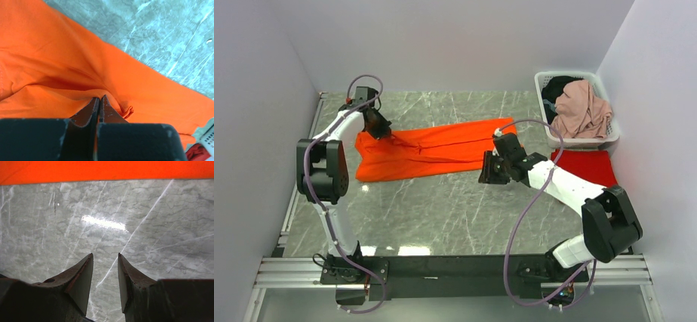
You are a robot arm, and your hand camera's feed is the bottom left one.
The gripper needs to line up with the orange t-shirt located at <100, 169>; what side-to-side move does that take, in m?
left by 0.008
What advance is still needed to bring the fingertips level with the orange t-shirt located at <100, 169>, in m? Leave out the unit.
0.111
